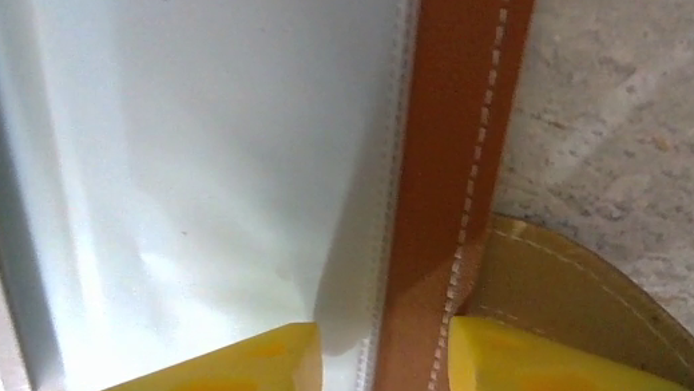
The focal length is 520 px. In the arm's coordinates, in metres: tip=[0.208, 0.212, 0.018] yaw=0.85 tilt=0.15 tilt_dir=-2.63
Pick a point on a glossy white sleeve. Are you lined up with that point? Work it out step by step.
Glossy white sleeve: at (205, 131)
Spot straight below the gripper: (387, 335)
Offset right in the picture ≈ -0.029 m
Offset up in the picture ≈ 0.039 m
Picture right, in the arm's axes = (cos(yaw), sin(yaw)) = (cos(0.85), sin(0.85)) = (0.660, 0.751)
Picture up, in the arm's axes = (-sin(yaw), cos(yaw)) = (-0.751, 0.660)
Move = offset right * picture right + offset up * picture up = -0.029 * (0.660, 0.751) + 0.039 * (-0.751, 0.660) = (-0.048, 0.004) m
New position = tip + move = (0.208, 0.212) + (-0.048, 0.004) = (0.160, 0.216) m
Distance to move = sqrt((-0.048)^2 + 0.004^2) = 0.048 m
Lined up (within 0.02 m)? 0.048 >= 0.02, so no
